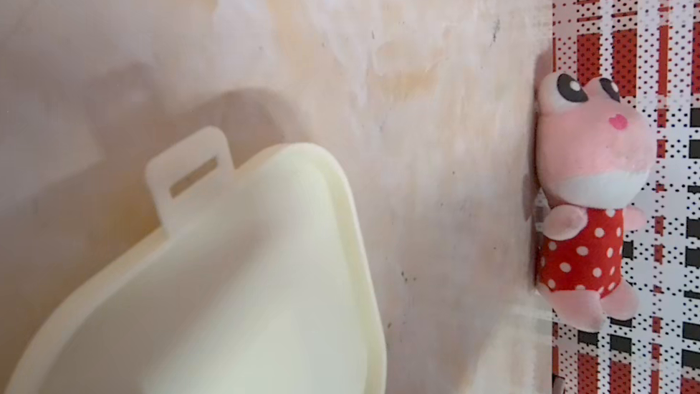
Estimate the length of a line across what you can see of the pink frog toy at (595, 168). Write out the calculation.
Real size ≈ 20.4 cm
Edge pixels: (595, 79), (595, 330)
Size in the image = 330 - 79 = 251 px
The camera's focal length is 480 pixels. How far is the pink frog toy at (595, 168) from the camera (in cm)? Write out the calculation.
Distance from the camera = focal length · real size / size in the image = 480 · 20.4 / 251 = 39.0 cm
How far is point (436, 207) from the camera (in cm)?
24.9
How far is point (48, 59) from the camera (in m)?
0.090
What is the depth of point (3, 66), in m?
0.084
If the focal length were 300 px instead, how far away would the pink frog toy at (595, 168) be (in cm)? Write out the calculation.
Distance from the camera = focal length · real size / size in the image = 300 · 20.4 / 251 = 24.4 cm
